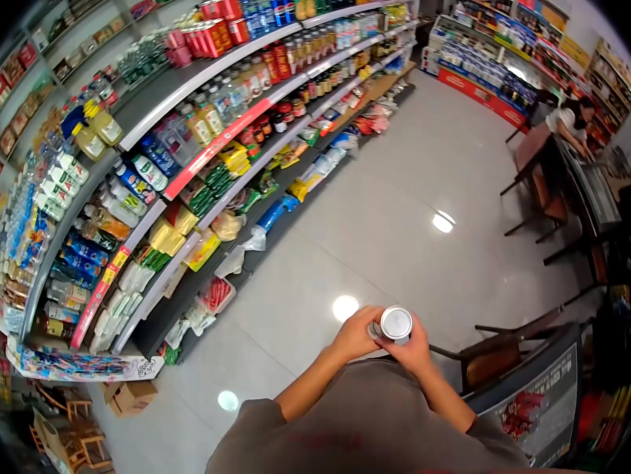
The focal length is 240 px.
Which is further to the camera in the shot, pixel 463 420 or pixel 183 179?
pixel 183 179

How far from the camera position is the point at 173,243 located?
0.940m

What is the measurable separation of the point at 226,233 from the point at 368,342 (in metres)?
1.015

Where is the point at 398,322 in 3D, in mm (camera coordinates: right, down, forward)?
(153, 156, 409)

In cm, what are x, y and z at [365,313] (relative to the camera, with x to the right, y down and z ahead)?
(10.8, 16.3, 49.6)

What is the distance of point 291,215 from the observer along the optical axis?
167.1 centimetres

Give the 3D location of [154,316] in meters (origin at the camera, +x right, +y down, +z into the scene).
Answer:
(-0.975, 0.473, 1.170)

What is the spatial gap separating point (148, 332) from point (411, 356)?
1435 millimetres

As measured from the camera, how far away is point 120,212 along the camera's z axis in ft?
2.208

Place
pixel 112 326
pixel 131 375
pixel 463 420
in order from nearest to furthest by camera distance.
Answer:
1. pixel 463 420
2. pixel 112 326
3. pixel 131 375

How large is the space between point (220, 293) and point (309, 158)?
1065 millimetres

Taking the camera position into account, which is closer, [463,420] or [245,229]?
[463,420]

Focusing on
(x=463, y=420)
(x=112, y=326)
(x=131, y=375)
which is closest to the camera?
(x=463, y=420)

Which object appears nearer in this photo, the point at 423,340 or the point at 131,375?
the point at 423,340

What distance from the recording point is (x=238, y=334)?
1.525 m

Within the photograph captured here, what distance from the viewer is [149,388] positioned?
4.059 ft

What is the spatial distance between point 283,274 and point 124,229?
3.529 ft

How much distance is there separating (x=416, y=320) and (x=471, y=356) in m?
0.835

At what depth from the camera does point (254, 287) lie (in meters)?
1.560

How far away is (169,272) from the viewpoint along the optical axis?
1.030m

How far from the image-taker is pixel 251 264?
5.195ft

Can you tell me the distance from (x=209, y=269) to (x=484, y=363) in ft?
5.078

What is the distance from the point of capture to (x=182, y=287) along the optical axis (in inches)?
50.13
